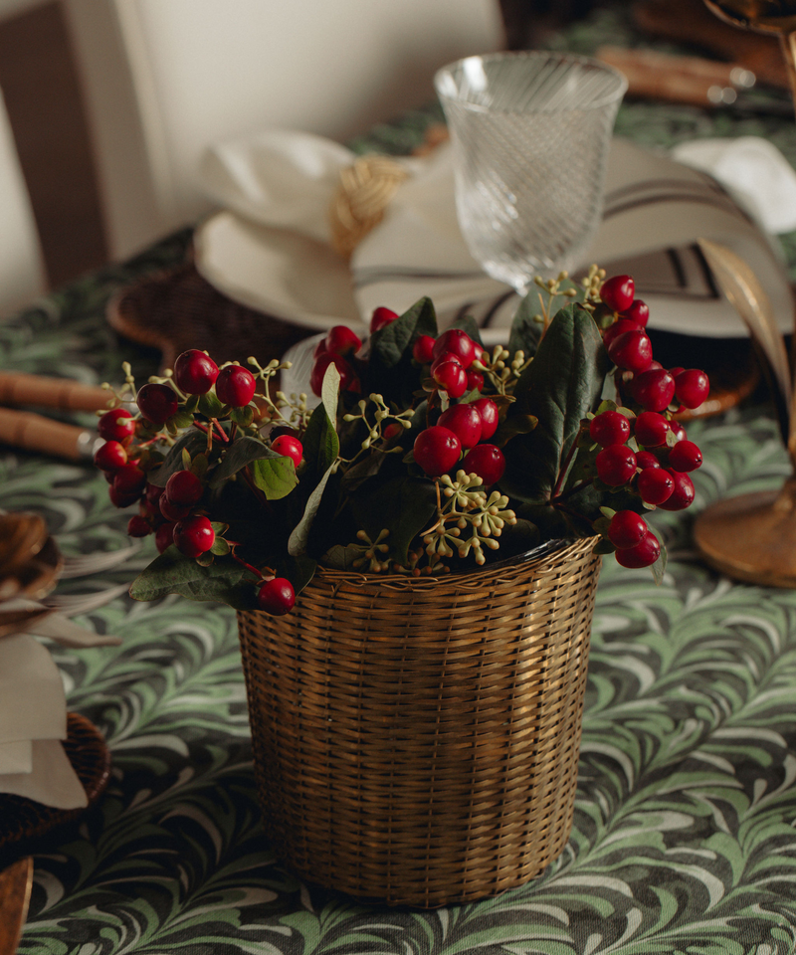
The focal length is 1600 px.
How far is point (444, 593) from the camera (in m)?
0.489
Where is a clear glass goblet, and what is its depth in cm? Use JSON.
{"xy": [528, 156], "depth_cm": 71.0}
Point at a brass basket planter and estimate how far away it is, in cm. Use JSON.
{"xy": [424, 724], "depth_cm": 51.0}
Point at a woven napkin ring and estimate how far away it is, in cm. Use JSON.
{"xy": [362, 200], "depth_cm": 83.0}
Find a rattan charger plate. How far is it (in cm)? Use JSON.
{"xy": [266, 336], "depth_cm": 78.6}
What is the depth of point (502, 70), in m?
0.795
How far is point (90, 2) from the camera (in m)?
1.011
